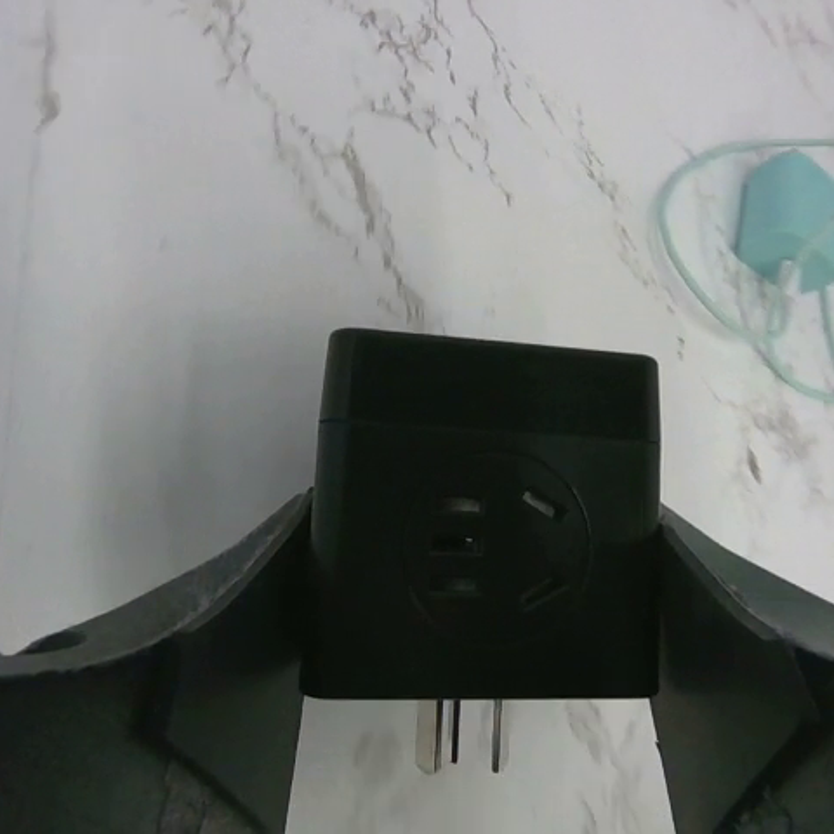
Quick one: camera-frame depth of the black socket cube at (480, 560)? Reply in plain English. The distance between the lens and the black socket cube at (480, 560) is 11.2 centimeters.
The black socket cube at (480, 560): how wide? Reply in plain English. The real width of the black socket cube at (480, 560) is roughly 5.9 centimeters.
